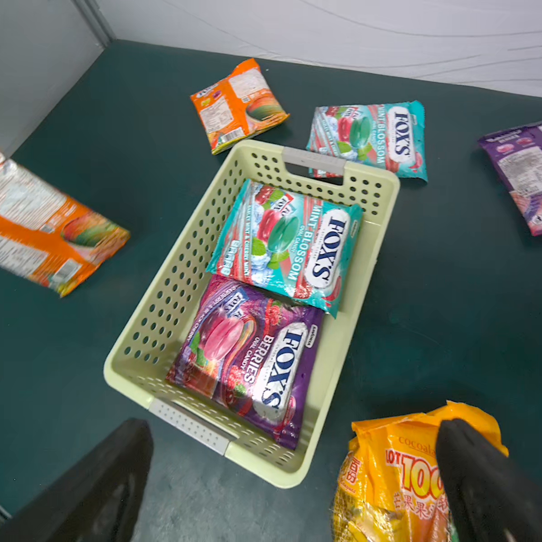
<question>Tool tip moves 570 mm along its heading. Still short of the pale green basket seen at [169, 300] afterwards? (yes/no)</question>
<answer>No</answer>
<question>Tool tip moves 100 mm along its heading. Still short of the orange packet seen at [10, 216] afterwards? (yes/no)</question>
<answer>Yes</answer>
<question>Tool tip moves 57 mm along its heading. Still short of the yellow-orange bag seen at [394, 473] afterwards? (yes/no)</question>
<answer>Yes</answer>
<question>Find the gripper displacement, left-right and up-down in the camera view, that aligns it with the yellow-orange bag seen at [394, 473]. (Unit: millimeters) Answer in a sentence.</question>
<answer>You point straight at the yellow-orange bag seen at [394, 473] after moving 85 mm right and 163 mm down.</answer>
<question>how much do we shift the wrist sideways to center the fingers on the pale green basket seen at [169, 300]
(Unit: millimeters) Answer in a sentence.</question>
<answer>The lateral move that lines the hand up with the pale green basket seen at [169, 300] is 138 mm left.</answer>
<question>To get my fingers lined up with the orange packet seen at [10, 216], which way and how far do I move sideways in millimeters? Answer in a sentence.</question>
<answer>The side offset from the fingertips to the orange packet seen at [10, 216] works out to 313 mm left.</answer>
